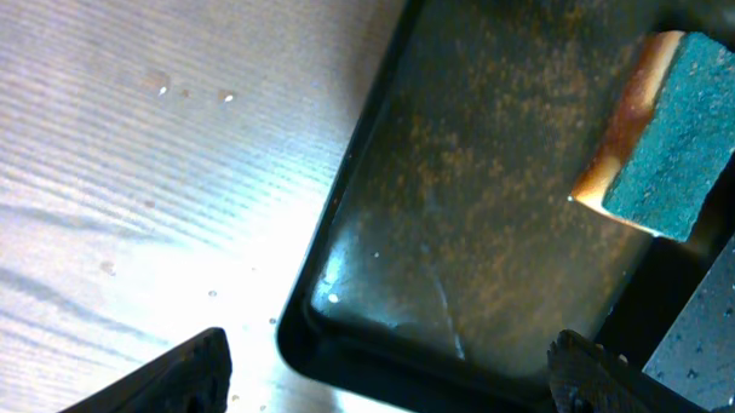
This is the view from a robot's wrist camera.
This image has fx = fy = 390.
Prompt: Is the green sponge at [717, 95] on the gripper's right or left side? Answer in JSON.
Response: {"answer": "right"}

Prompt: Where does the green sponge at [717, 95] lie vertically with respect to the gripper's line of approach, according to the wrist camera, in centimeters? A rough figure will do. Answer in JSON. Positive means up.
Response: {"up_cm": 4}

